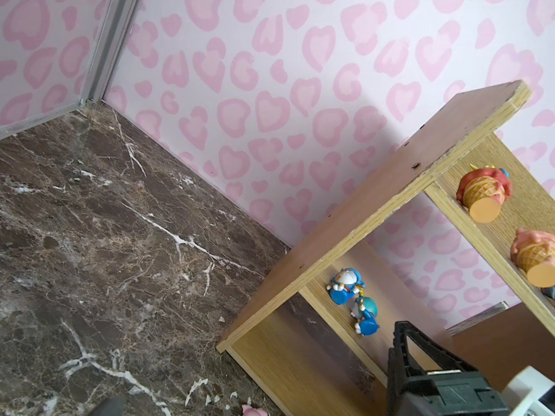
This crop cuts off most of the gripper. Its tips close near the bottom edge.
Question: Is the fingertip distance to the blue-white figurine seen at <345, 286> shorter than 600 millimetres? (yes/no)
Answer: Yes.

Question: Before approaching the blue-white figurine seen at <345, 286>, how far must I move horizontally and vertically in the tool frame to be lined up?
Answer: 95 millimetres to the right, 98 millimetres down.

